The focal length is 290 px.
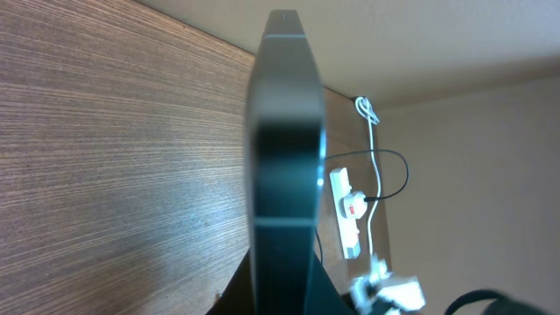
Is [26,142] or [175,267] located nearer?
[26,142]

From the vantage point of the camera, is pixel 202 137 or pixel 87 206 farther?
pixel 202 137

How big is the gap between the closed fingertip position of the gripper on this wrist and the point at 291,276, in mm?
38

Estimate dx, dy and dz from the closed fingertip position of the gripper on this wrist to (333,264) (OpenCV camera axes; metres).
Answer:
(0.112, 0.187, 0.494)

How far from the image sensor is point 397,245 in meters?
0.967

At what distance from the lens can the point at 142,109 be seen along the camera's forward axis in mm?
271

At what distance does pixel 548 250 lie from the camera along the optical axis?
757 millimetres

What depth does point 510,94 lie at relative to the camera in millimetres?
792

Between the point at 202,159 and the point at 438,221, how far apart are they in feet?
2.776

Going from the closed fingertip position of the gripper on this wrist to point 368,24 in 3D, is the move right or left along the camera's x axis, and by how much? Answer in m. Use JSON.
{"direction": "right", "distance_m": 0.123}

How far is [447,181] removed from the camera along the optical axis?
2.894ft

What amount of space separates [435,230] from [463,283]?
0.564ft

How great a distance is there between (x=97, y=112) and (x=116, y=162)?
0.045 metres

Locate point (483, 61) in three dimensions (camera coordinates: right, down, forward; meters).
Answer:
(0.431, -0.206, 0.596)

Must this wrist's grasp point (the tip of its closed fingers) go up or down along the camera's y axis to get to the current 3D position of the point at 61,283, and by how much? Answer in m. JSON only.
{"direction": "down", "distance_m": 0.057}

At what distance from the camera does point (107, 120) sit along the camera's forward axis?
0.796ft

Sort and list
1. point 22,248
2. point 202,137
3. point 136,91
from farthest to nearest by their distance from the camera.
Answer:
point 202,137 > point 136,91 > point 22,248

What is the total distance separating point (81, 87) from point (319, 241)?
0.451 metres

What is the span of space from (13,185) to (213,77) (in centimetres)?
22.7

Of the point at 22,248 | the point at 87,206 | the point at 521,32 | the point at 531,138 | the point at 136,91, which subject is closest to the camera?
the point at 22,248

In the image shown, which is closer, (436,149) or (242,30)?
(242,30)

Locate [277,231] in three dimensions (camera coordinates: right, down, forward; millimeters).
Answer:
(-1, 14, 53)

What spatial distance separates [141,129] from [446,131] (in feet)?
2.940

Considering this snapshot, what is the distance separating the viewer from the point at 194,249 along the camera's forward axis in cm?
30.3

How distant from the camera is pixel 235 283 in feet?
0.217

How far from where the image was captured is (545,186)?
75.9 centimetres

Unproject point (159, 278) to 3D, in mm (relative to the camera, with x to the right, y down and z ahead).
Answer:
(-114, 114, 266)
